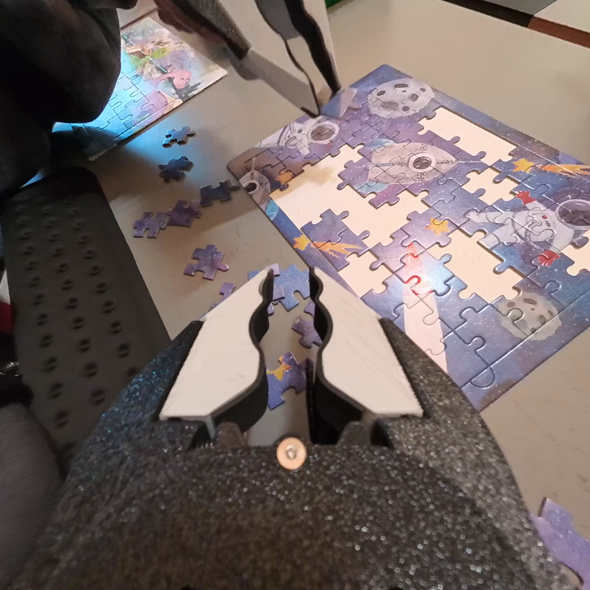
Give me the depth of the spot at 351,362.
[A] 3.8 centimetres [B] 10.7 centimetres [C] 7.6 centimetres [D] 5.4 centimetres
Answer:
C
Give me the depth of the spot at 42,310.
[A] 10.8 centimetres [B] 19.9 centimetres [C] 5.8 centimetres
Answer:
B
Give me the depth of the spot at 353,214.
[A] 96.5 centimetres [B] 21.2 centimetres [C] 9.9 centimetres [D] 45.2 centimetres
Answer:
B
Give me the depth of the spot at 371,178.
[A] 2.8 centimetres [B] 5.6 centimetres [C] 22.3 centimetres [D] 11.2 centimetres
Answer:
C
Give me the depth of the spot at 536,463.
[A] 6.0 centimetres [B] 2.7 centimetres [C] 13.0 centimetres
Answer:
C
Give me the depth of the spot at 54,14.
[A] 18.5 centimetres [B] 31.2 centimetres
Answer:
A
